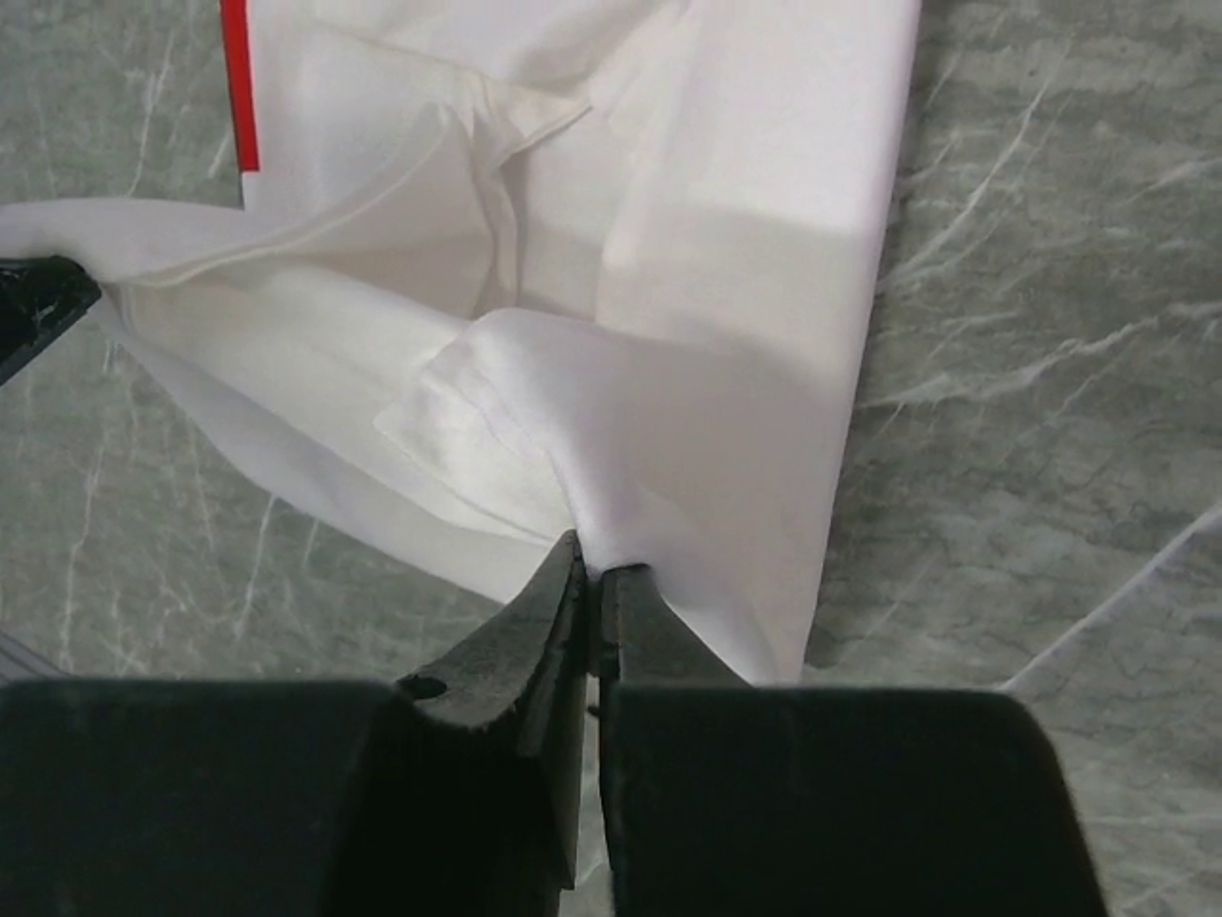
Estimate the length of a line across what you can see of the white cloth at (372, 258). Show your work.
Physical size ~ 22.8 cm
Endpoints: (56, 202), (861, 345)
Size in the image = sqrt((861 - 56)**2 + (345 - 202)**2) = 818 px
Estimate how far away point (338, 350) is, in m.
0.216
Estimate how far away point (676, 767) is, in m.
0.031
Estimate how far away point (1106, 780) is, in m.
0.228
